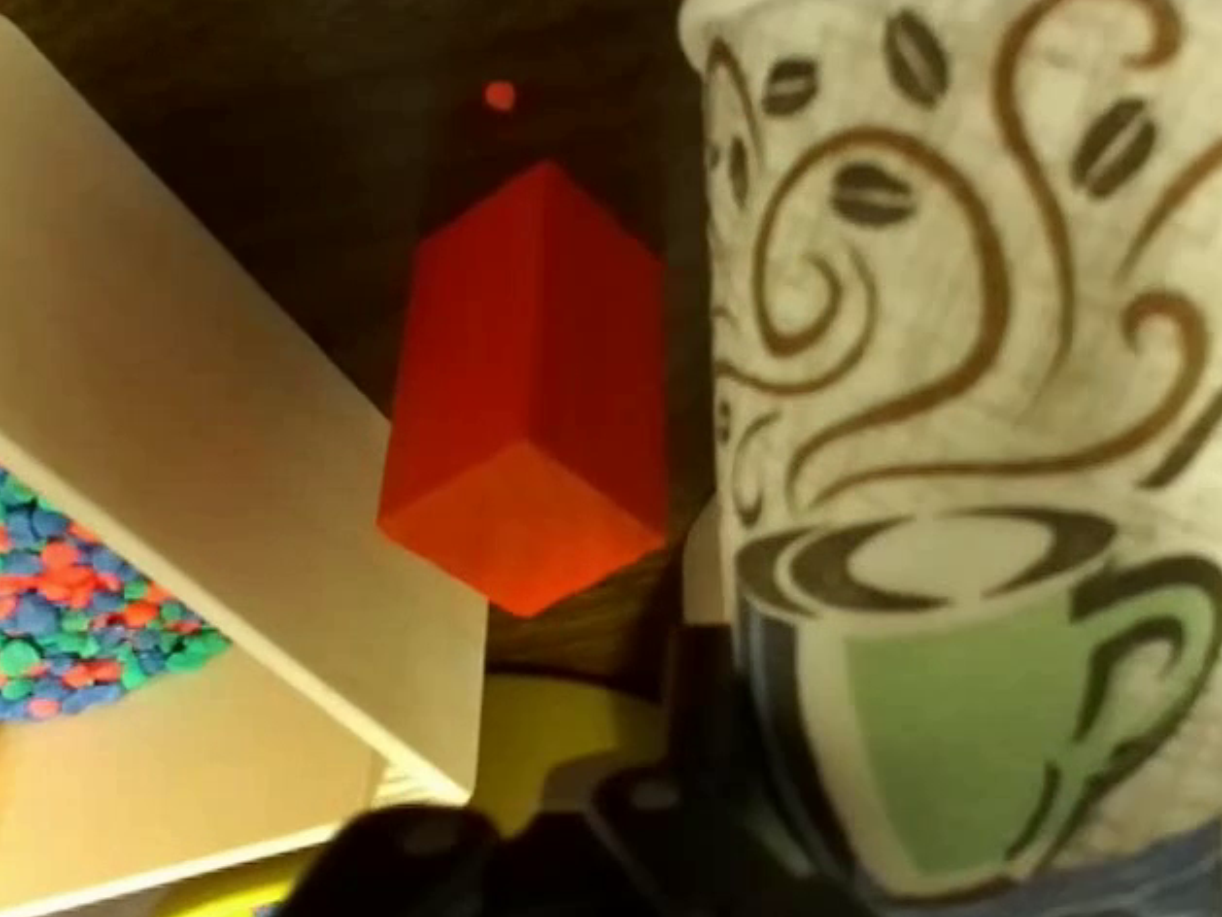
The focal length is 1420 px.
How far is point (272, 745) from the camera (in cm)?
26.1
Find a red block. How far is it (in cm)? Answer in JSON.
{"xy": [527, 476], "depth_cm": 18.0}
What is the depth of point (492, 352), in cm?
19.2
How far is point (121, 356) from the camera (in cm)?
19.5
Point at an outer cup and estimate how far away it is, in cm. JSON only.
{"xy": [1071, 127], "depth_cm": 11.2}
